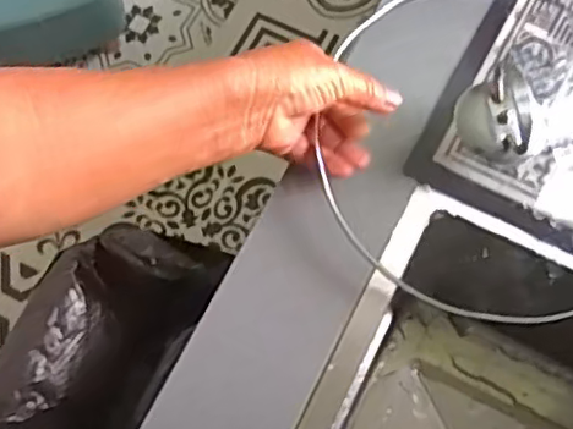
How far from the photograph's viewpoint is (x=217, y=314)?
21.14 inches

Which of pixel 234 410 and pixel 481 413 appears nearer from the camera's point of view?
pixel 234 410

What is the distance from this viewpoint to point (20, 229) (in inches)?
15.84

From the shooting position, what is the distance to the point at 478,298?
514 mm

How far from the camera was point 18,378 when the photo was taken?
56.7 centimetres

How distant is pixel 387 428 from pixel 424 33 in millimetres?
351

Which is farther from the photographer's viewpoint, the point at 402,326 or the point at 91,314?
the point at 402,326

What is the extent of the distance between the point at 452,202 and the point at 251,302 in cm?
16.5

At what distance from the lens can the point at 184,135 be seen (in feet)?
1.457

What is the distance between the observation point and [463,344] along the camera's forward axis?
0.714 metres

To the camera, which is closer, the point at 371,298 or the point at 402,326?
the point at 371,298

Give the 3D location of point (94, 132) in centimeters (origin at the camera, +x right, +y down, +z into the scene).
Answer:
(-10.3, -4.4, 41.0)

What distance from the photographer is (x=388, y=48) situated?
1.932 ft

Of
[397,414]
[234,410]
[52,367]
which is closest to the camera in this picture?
[234,410]

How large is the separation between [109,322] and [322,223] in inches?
8.08

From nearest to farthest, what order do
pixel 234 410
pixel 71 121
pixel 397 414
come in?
1. pixel 71 121
2. pixel 234 410
3. pixel 397 414

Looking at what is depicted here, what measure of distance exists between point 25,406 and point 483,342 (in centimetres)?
40.3

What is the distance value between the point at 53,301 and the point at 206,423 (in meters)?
0.162

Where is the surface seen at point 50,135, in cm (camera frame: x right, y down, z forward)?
(-12.3, -4.2, 39.8)

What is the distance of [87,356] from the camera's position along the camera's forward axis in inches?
24.02

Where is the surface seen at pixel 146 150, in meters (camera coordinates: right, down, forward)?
(-0.079, -0.036, 0.429)

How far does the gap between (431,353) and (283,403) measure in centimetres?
24.7

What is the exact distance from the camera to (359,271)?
53.5 cm
